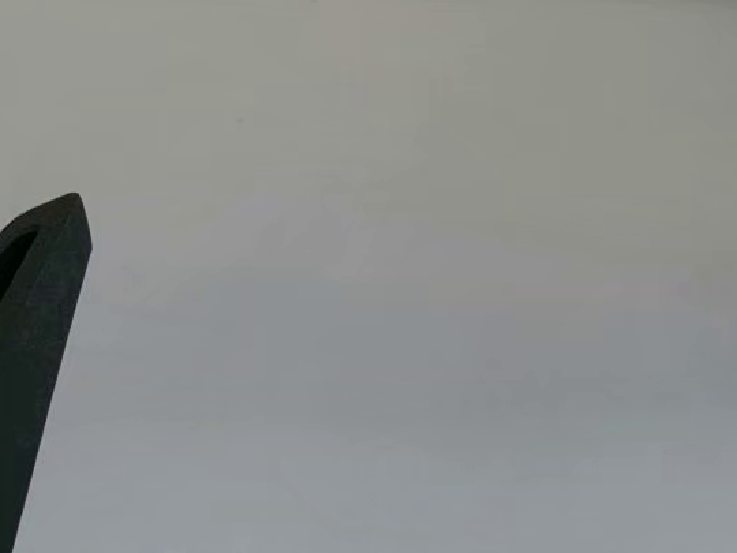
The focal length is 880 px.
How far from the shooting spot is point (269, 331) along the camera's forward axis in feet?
1.375

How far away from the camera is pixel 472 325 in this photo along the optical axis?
429 mm

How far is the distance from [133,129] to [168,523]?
0.920ft

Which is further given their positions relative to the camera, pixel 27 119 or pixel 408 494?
pixel 27 119

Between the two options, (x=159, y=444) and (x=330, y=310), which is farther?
(x=330, y=310)

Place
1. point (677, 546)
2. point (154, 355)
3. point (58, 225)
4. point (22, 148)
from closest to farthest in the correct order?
point (58, 225)
point (677, 546)
point (154, 355)
point (22, 148)

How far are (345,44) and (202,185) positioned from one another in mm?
191

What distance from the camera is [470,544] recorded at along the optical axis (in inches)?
13.48

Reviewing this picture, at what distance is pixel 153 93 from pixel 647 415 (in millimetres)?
365

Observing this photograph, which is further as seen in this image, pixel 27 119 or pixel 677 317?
pixel 27 119

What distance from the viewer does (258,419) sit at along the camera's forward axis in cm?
38.1

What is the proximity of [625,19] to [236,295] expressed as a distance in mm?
415

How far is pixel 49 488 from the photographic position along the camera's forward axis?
35.1 cm

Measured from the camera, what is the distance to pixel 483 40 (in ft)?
2.112

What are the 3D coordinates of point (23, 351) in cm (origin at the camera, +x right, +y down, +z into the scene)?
(-3.9, 0.8, 9.8)

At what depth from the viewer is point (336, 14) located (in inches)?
26.12

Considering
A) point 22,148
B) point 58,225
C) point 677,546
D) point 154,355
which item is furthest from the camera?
point 22,148

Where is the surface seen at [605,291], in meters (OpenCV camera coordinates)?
(0.120, 0.007, 0.451)

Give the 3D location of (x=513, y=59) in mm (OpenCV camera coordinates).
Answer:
(103, -154, 624)

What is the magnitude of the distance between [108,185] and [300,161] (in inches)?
4.40

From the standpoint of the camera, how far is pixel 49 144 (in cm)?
52.3

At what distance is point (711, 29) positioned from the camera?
26.58 inches

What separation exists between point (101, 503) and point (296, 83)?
0.329 m
